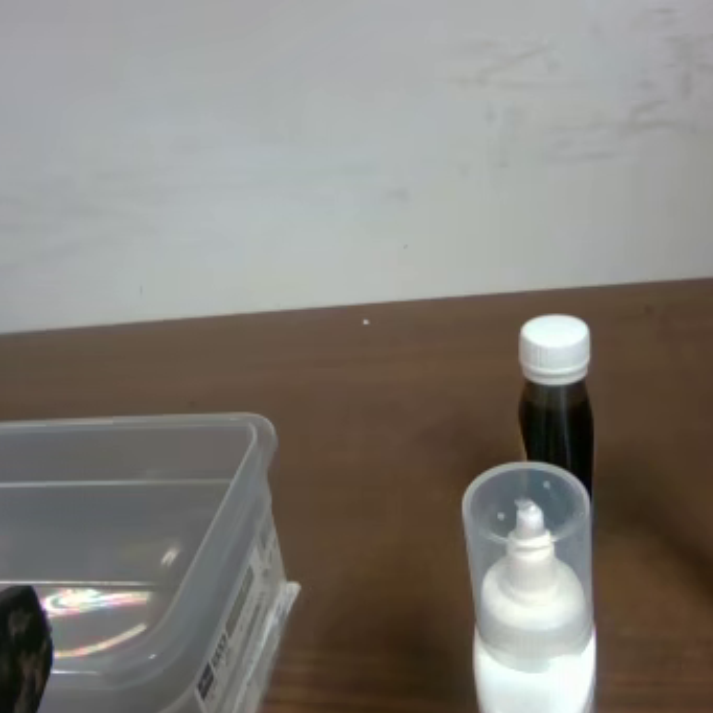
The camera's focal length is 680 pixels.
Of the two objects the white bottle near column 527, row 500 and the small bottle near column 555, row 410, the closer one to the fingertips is the white bottle.
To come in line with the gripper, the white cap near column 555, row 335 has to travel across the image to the left.
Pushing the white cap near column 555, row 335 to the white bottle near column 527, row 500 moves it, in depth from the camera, closer
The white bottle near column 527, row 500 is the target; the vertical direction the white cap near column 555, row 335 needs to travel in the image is down.
